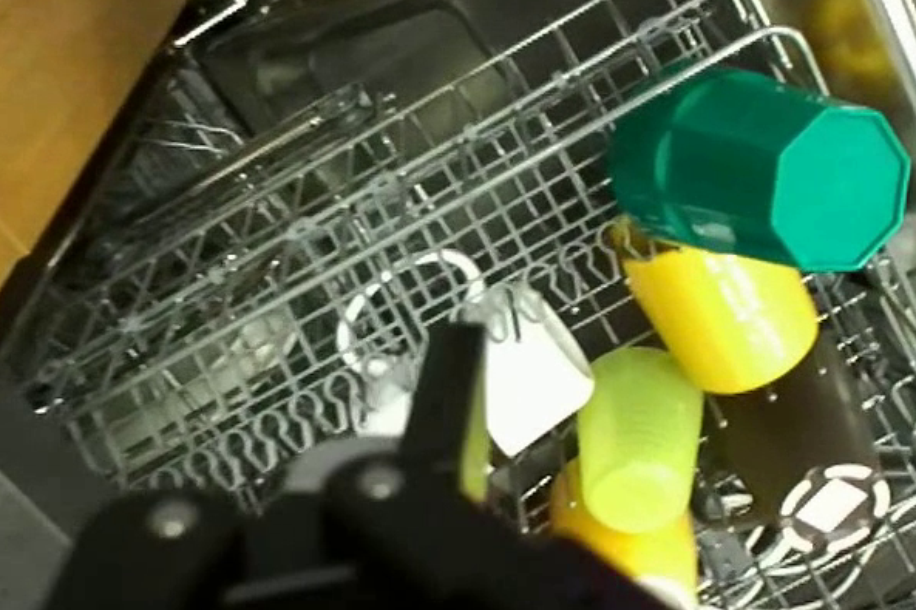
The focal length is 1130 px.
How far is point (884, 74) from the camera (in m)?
0.69
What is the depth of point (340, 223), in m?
0.53
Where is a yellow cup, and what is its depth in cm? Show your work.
Pixel: (732, 314)
Opposite edges: (634, 296), (810, 348)
Span in the image = √((810 − 634)² + (348 − 296)²) = 184 px
Real span ≈ 10.1 cm
Depth = focal length × real span / span in the image = 1130 × 10.1 / 184 = 62.0 cm
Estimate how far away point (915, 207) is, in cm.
74.5
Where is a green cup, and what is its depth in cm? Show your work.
Pixel: (759, 167)
Opposite edges: (737, 254), (780, 84)
Span in the image = √((780 − 737)² + (254 − 84)²) = 175 px
Real span ≈ 7.0 cm
Depth = focal length × real span / span in the image = 1130 × 7.0 / 175 = 45.2 cm
